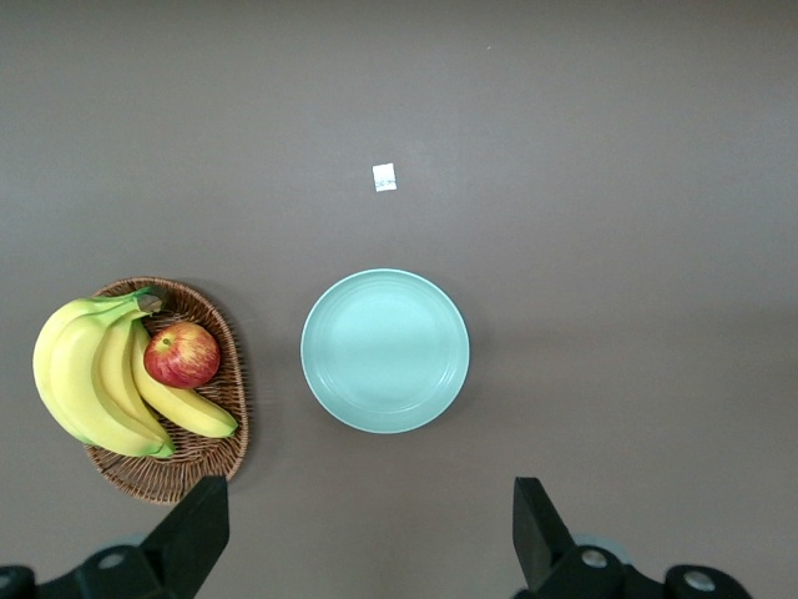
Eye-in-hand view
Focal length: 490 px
**The red-yellow apple @ x=181, y=356: how wide (centimeters)?**
7.7 cm

**How far are the brown wicker basket @ x=151, y=479 and the small white label @ x=383, y=171 from each other (centimeters)?**
47.6 cm

**Could you tell me the width of the mint-green plate @ x=383, y=336 (centimeters)?**
19.6 cm

**Is it the brown wicker basket @ x=151, y=479 or the red-yellow apple @ x=181, y=356 that's closer to the camera?**
The red-yellow apple

